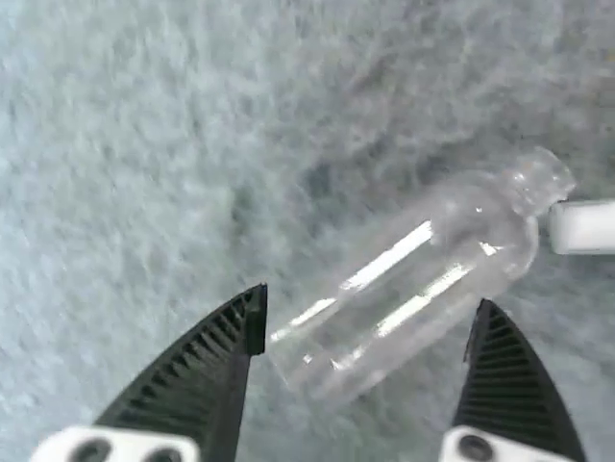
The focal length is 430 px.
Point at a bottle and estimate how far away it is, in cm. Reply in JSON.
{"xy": [457, 245], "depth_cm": 16.8}
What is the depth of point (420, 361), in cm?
17.5
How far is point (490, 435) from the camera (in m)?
0.08
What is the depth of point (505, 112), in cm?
16.7
